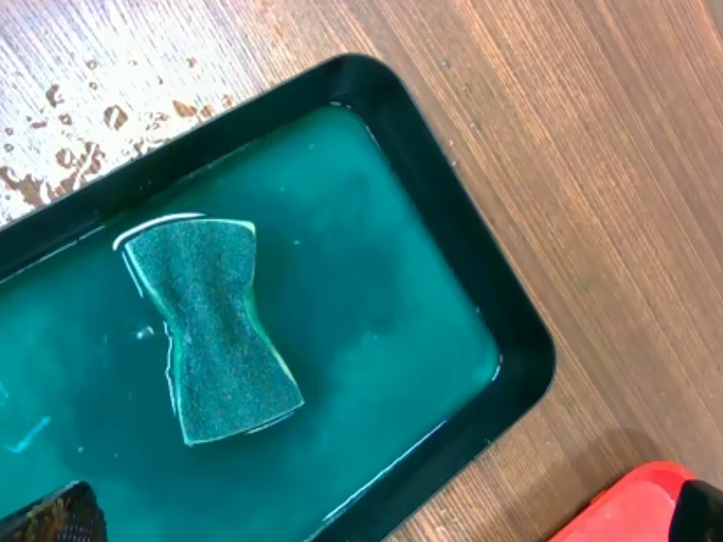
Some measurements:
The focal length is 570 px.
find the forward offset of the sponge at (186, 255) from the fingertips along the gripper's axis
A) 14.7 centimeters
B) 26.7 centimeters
A
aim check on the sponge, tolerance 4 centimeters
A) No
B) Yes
A
